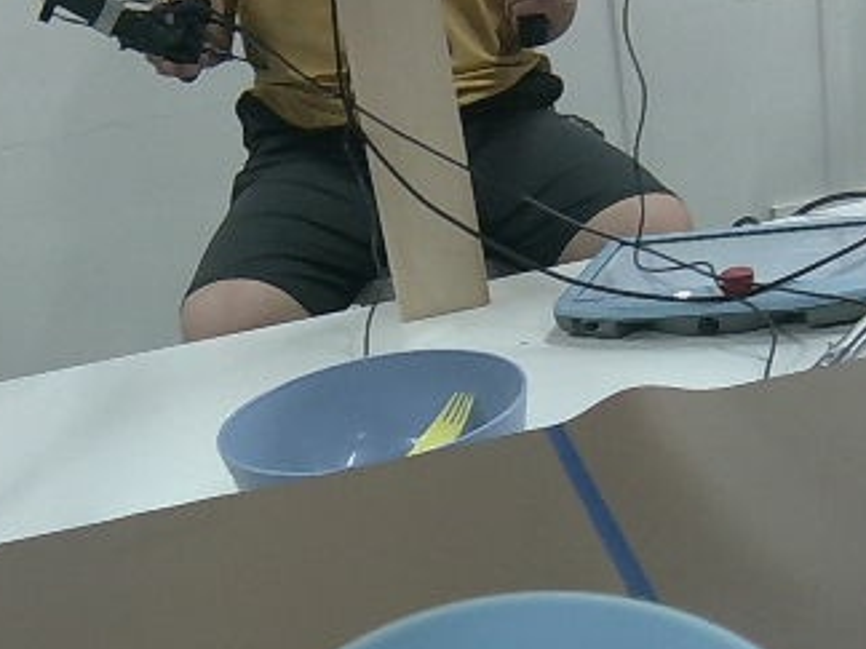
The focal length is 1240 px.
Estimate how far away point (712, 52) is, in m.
2.502
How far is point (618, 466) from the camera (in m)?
0.622
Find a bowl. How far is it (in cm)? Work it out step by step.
Location: (351, 415)
Endpoints: (217, 445), (522, 376)
Size in the image = √((522 − 217)² + (445 − 376)²) = 313 px
Real size ≈ 19.7 cm
Distance = focal length × real size ÷ size in the image = 1240 × 19.7 ÷ 313 = 78.0 cm
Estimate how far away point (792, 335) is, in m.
1.020
